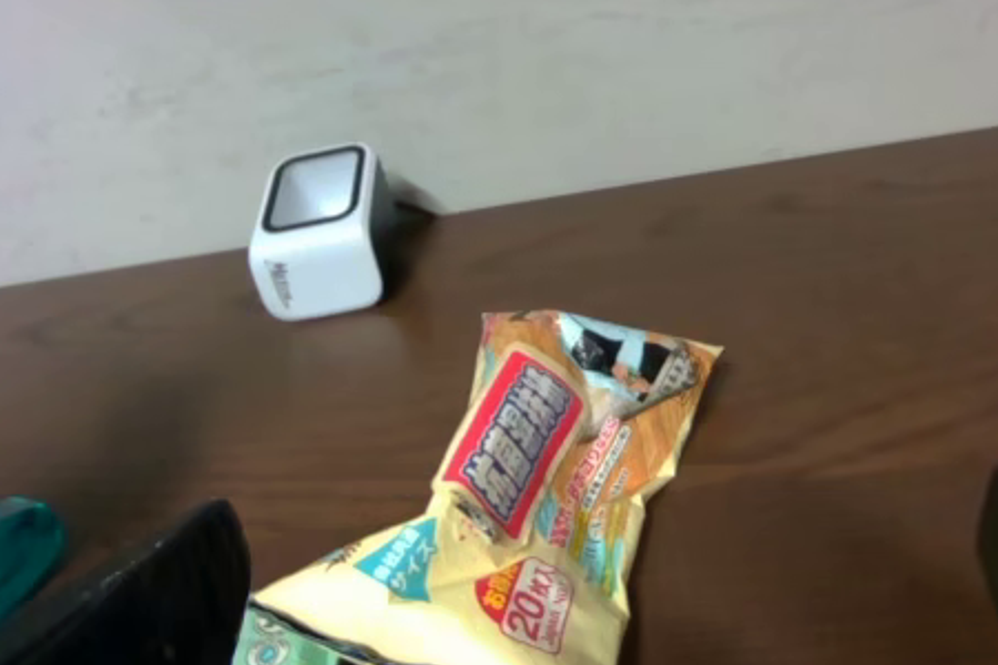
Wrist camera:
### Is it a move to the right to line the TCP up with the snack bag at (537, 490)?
No

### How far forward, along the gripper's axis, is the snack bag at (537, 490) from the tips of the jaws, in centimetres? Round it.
About 16 cm

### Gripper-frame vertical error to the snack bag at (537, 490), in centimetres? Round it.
Down 12 cm

